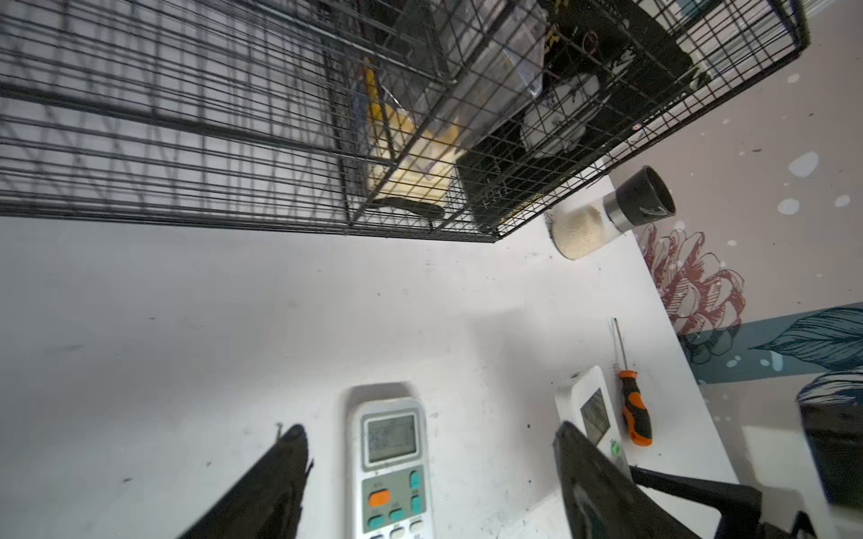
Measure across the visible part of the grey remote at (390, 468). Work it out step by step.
Real size: about 5.3 cm
Edges: (349, 471), (427, 467)
Size in the image = sqrt((427 - 349)^2 + (471 - 467)^2) = 78 px
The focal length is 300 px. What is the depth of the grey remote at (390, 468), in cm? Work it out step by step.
Depth = focal length * real size / size in the image = 300 * 5.3 / 78 = 20.4 cm
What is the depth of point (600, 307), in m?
0.436
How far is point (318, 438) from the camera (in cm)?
19.1
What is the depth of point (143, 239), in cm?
17.9
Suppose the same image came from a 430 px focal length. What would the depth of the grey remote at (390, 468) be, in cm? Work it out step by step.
Depth = focal length * real size / size in the image = 430 * 5.3 / 78 = 29.2 cm
